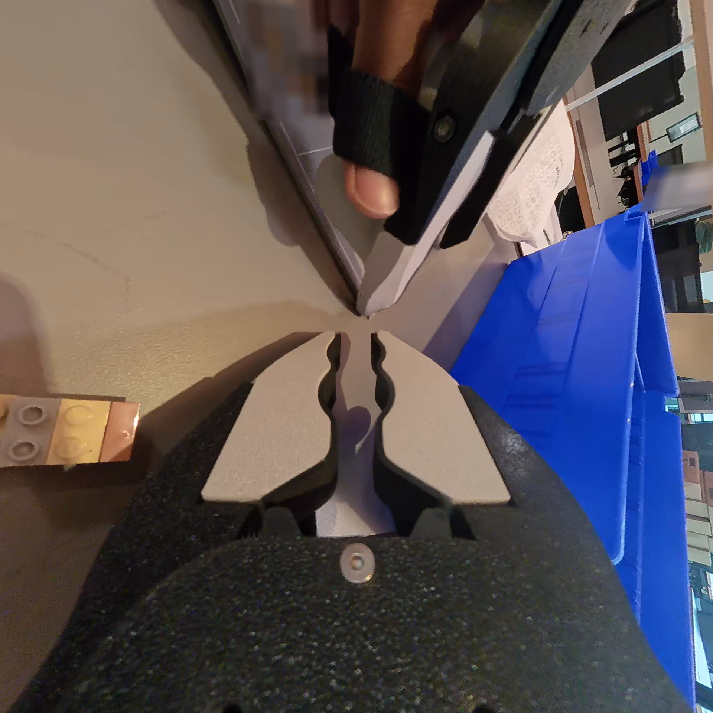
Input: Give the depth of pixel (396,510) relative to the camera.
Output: It's about 3.0 in away.
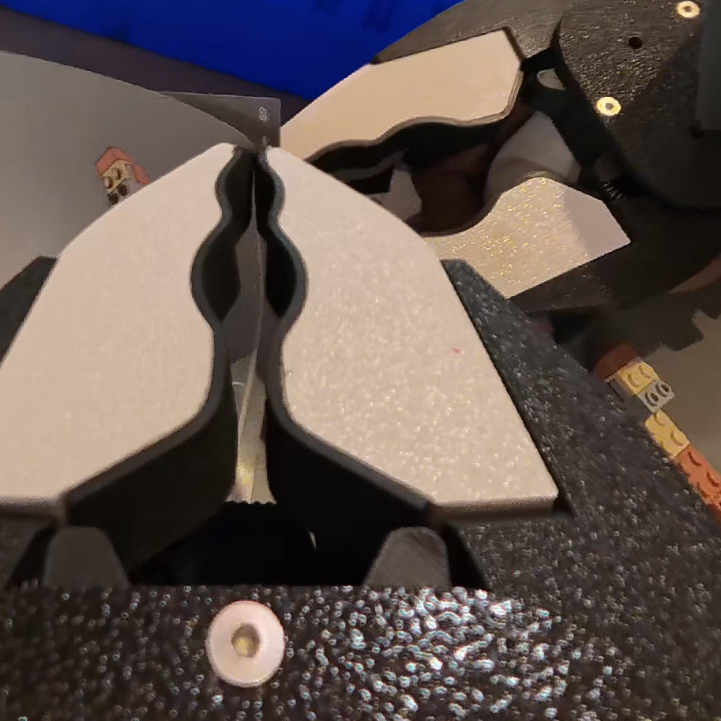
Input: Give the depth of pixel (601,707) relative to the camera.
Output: It's about 2.2 in away.
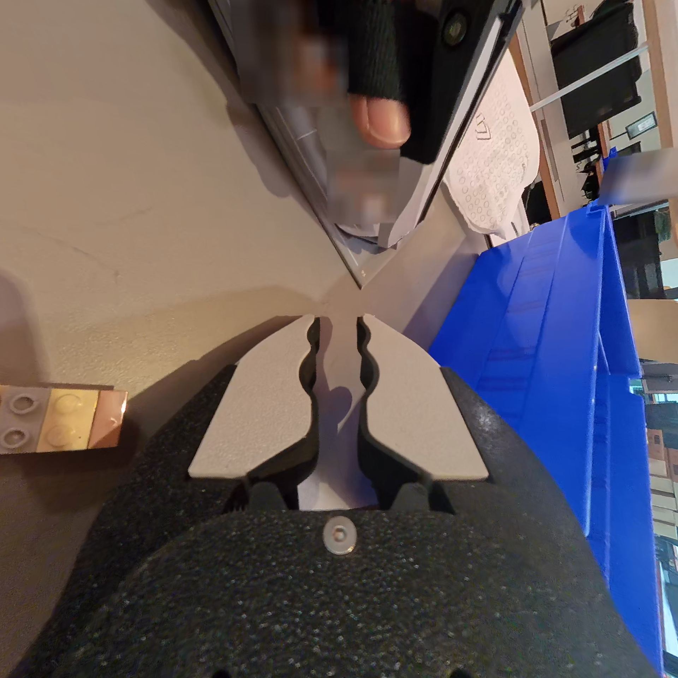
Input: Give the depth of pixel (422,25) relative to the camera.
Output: It's about 3.5 in away.
